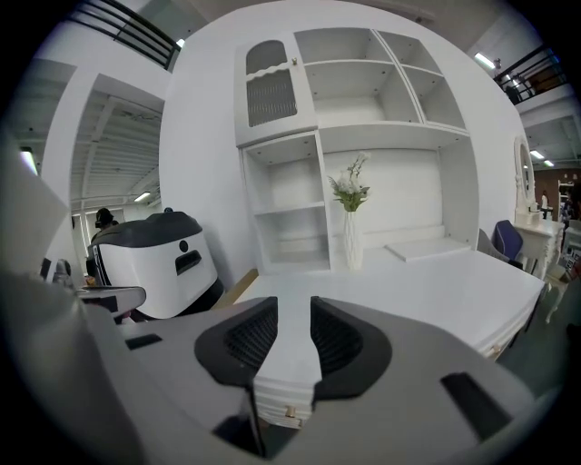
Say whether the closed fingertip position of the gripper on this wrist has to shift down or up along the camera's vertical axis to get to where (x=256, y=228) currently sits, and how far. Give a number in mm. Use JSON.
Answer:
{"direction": "up", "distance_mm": 66}

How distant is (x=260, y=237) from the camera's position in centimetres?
53.3

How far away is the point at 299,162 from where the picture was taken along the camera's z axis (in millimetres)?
646

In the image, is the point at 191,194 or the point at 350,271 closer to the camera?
the point at 350,271

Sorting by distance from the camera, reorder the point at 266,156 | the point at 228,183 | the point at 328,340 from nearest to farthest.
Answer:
1. the point at 328,340
2. the point at 266,156
3. the point at 228,183

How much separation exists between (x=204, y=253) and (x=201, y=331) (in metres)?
0.74

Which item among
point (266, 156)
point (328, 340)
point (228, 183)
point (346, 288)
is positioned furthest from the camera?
point (228, 183)

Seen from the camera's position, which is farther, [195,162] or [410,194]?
[195,162]

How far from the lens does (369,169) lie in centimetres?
60.0

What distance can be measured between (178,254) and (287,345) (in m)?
0.55

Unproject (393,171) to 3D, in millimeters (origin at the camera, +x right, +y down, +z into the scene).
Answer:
(509, -309, 575)

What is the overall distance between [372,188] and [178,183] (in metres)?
1.29

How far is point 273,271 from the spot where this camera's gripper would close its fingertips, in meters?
0.46

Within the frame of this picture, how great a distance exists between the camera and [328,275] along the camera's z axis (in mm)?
462

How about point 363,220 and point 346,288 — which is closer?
point 346,288

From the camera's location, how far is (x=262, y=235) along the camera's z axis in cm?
54.8

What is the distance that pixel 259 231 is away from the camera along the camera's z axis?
0.52 m

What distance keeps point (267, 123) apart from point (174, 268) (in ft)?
2.16

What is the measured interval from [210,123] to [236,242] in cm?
82.1

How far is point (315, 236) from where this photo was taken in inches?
27.71

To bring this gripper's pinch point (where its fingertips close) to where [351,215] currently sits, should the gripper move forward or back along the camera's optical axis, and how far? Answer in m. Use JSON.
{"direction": "forward", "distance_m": 0.337}

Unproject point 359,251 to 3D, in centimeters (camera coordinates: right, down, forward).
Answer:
(23.4, 6.8, 45.4)

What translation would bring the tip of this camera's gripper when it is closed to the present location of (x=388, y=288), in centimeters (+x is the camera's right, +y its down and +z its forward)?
(27.7, 10.8, 22.0)

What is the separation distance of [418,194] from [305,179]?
24.12 inches

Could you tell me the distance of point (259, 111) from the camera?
39.5 cm

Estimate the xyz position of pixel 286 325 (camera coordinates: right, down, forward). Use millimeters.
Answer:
(-16, 208, 269)

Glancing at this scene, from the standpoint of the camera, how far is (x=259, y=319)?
0.08 meters
